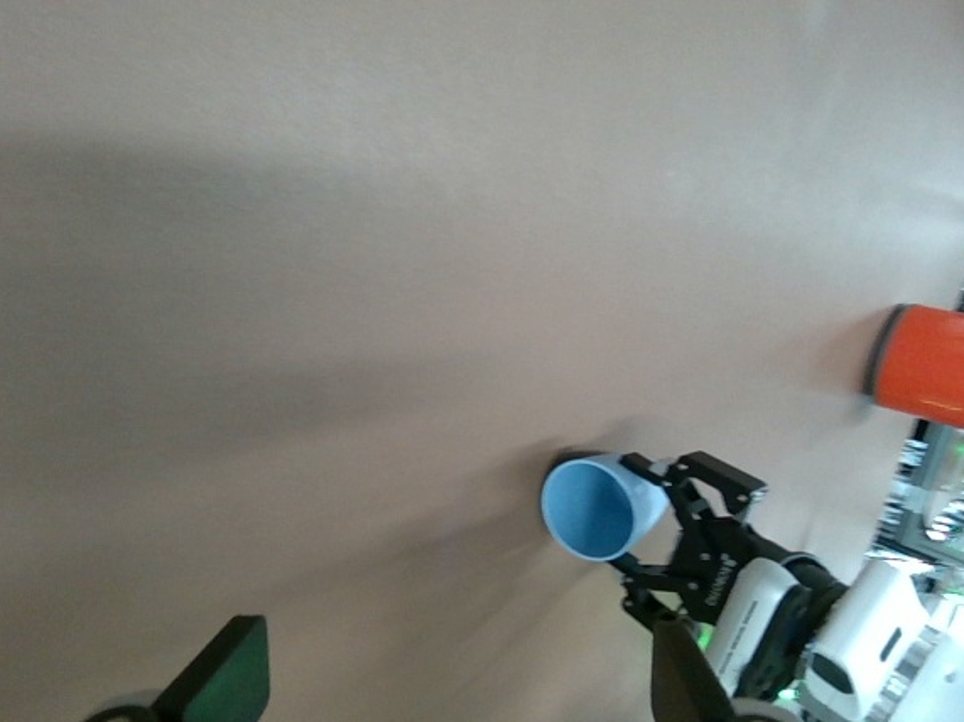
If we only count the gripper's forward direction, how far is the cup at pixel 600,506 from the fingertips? About 36.1 cm along the axis.
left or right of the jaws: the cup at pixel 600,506 Going by the photo, right.
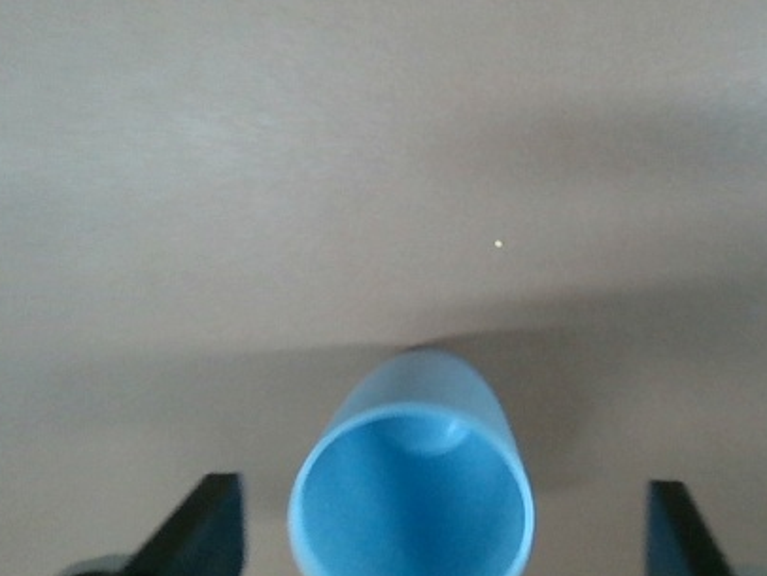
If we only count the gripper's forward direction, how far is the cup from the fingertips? About 13.8 cm along the axis.
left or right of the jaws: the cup Going by the photo, left.
